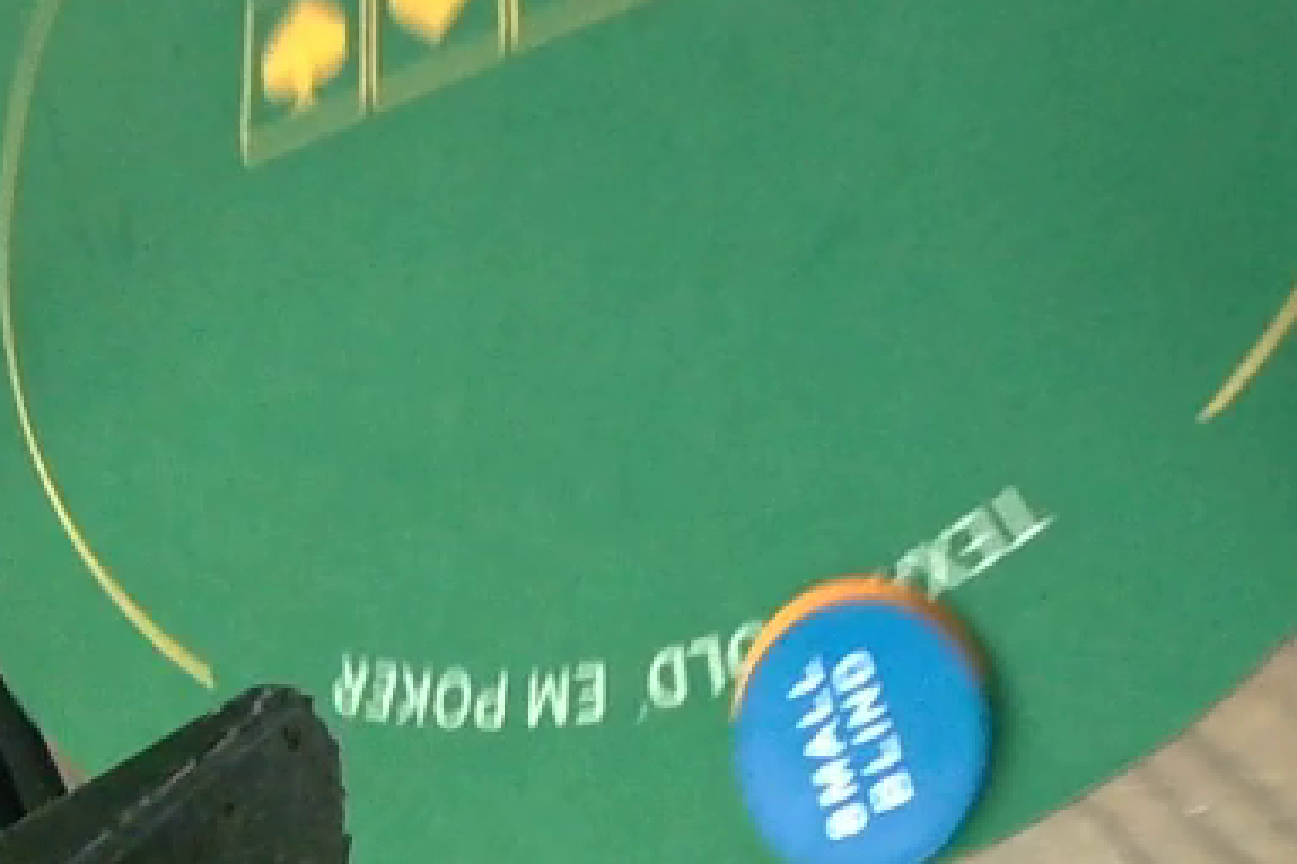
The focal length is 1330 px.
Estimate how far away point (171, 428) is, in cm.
34.1
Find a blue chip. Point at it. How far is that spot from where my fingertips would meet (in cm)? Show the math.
Where the fingertips would meet: pixel (872, 772), depth: about 9.5 cm
Blue chip: pixel (861, 720), depth: about 23.7 cm
Ahead = object depth - fingertip depth = 23.7 - 9.5 = 14.2 cm
Right of the fingertips: about 0.1 cm
Down from the fingertips: about 4.2 cm
Straight-line distance = sqrt(ahead^2 + right^2 + down^2) = sqrt(14.2^2 + 0.1^2 + 4.2^2) = 14.8 cm
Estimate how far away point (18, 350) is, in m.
0.375
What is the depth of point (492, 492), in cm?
29.6
